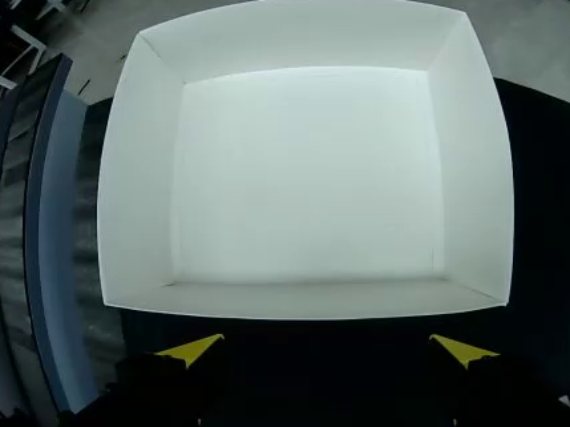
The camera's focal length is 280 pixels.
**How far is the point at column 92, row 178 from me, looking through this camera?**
41 centimetres

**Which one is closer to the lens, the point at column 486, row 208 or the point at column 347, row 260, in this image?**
The point at column 486, row 208

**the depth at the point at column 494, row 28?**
32 centimetres

